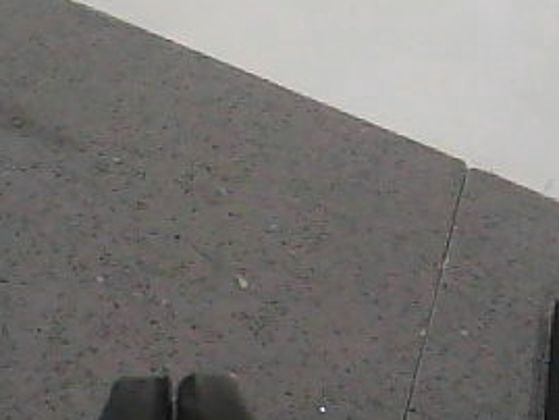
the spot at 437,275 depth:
565 millimetres
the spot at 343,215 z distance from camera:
579 millimetres
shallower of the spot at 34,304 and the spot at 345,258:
The spot at 34,304
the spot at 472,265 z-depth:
582 millimetres
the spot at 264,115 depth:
633 millimetres
